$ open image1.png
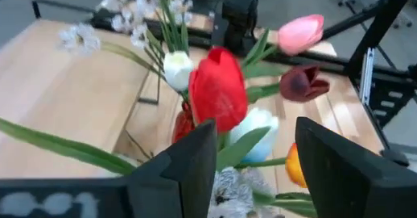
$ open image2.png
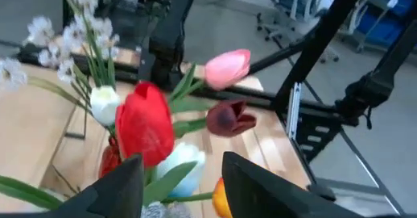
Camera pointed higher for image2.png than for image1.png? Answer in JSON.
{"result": "yes"}
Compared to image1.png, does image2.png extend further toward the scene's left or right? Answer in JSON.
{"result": "right"}
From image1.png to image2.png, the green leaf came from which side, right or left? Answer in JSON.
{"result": "right"}
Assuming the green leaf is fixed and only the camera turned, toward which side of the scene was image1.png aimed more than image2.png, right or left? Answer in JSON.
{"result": "left"}
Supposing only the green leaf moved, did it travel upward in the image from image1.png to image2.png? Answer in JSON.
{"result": "no"}
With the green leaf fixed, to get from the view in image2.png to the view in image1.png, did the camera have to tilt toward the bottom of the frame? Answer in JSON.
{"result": "yes"}
